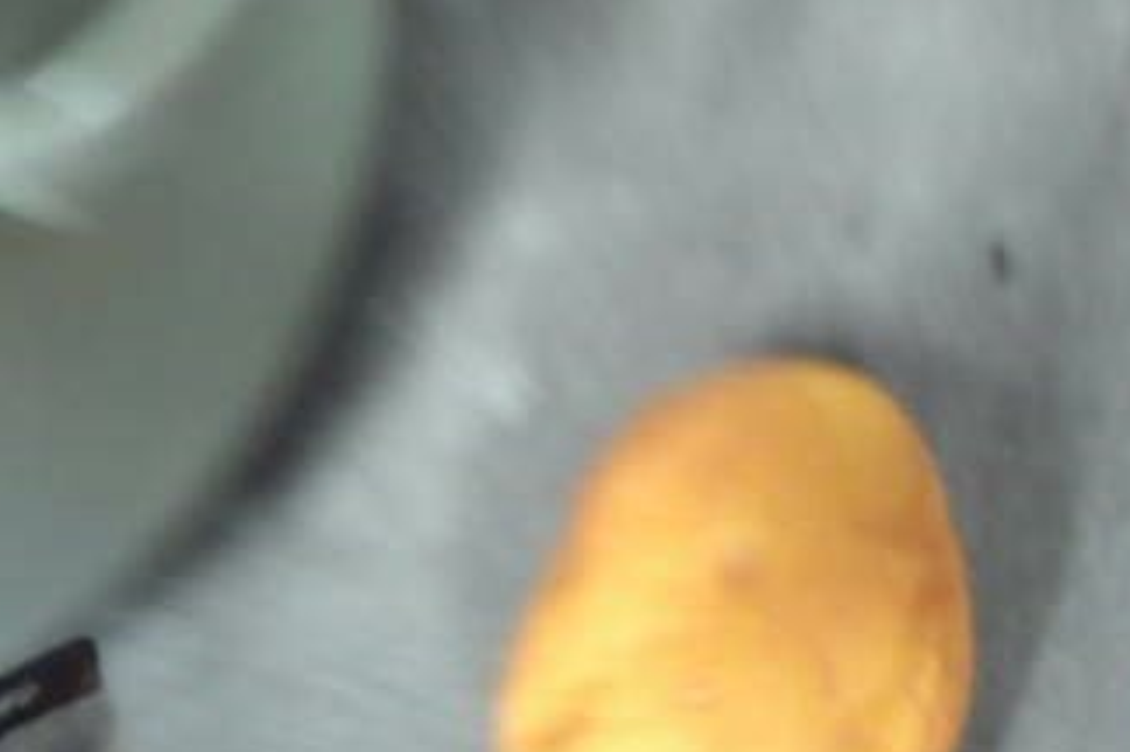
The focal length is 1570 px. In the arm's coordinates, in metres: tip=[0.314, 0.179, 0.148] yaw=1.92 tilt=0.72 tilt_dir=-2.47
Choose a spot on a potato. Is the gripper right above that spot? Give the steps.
Potato: pixel (732, 694)
Going straight down, the gripper lands at: (777, 740)
Offset right in the image ≈ -0.005 m
Offset up in the image ≈ 0.006 m
Image right, in the arm's axes = (cos(yaw), sin(yaw)) = (cos(1.92), sin(1.92)) = (-0.342, 0.940)
Image up, in the arm's axes = (-sin(yaw), cos(yaw)) = (-0.940, -0.342)
Move = offset right · image right + offset up · image up = -0.005 · (-0.342, 0.940) + 0.006 · (-0.940, -0.342) = (-0.004, -0.007) m
Target = tip + move = (0.314, 0.179) + (-0.004, -0.007) = (0.310, 0.172) m
Distance to move = √((-0.004)² + (-0.007)²) = 0.008 m
Lined up (within 0.02 m)? 0.008 < 0.02, so yes
